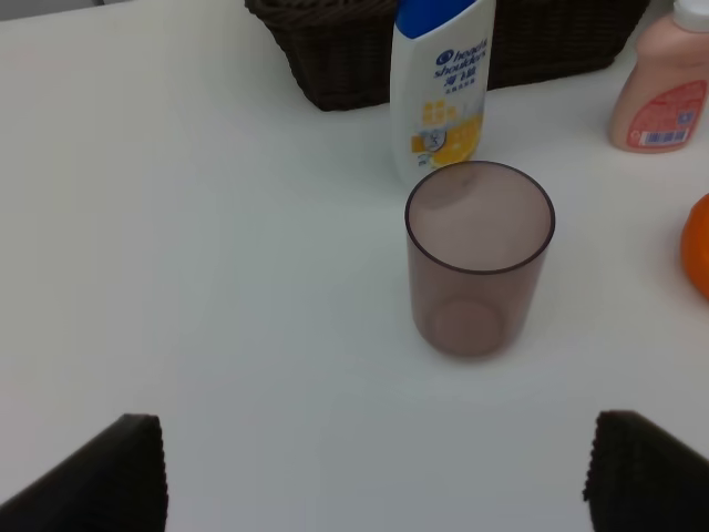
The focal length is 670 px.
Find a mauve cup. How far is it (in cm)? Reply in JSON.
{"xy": [480, 261], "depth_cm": 36.8}
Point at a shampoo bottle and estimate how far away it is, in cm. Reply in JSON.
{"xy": [443, 83], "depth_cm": 36.7}
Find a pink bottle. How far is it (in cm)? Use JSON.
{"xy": [661, 90], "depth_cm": 43.3}
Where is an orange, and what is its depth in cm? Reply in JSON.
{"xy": [698, 245], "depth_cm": 38.7}
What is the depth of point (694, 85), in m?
0.43
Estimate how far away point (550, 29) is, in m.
0.48
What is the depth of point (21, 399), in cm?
38.8
